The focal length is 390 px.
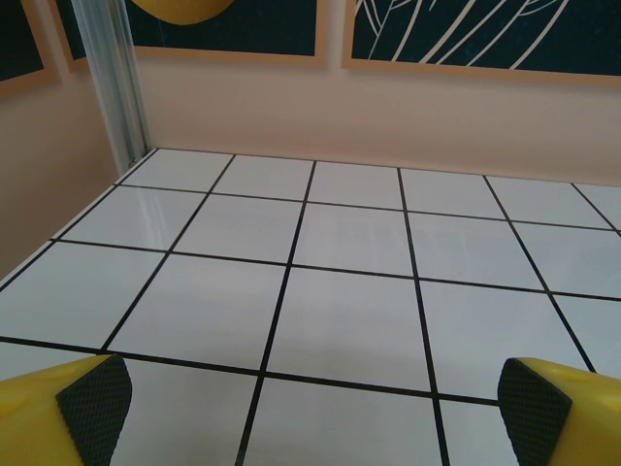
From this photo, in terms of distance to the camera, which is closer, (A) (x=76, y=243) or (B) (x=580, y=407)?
(B) (x=580, y=407)

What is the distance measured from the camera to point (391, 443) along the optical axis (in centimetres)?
19.3

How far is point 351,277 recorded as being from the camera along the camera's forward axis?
0.971 feet

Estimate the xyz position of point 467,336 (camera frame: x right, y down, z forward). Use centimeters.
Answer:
(10.4, 6.6, 25.1)

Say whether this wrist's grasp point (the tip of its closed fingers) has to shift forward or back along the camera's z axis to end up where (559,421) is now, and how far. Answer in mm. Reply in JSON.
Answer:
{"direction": "back", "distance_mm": 22}

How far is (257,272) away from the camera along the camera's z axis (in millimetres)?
298

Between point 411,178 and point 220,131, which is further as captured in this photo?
point 220,131

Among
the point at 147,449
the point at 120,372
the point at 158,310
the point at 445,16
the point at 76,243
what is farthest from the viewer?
the point at 445,16

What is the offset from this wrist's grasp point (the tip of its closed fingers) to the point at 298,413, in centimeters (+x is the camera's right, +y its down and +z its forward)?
(-0.7, 6.1, 11.1)

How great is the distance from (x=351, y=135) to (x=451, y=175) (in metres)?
0.130

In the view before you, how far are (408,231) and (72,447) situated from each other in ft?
1.026

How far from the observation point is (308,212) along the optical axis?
372mm

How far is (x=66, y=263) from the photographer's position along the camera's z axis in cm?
29.8

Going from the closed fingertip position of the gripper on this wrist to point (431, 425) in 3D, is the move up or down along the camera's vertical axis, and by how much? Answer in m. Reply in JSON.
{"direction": "down", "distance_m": 0.066}

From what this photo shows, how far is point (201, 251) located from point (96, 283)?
8.0cm

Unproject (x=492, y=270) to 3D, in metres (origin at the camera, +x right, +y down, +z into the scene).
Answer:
(0.148, 0.028, 0.308)

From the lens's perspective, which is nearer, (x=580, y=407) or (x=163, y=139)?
(x=580, y=407)

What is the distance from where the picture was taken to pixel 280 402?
0.209m

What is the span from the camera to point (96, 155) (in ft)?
1.461

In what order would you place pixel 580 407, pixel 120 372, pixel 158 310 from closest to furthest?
pixel 580 407, pixel 120 372, pixel 158 310

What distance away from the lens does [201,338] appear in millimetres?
243

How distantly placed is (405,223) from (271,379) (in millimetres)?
202

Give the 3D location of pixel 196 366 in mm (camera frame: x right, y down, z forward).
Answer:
(-66, 78, 226)

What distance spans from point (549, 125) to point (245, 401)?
451 millimetres

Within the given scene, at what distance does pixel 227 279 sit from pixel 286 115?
26.2 centimetres

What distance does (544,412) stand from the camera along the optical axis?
0.248ft

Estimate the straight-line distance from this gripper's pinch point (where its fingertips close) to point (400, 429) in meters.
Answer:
0.133
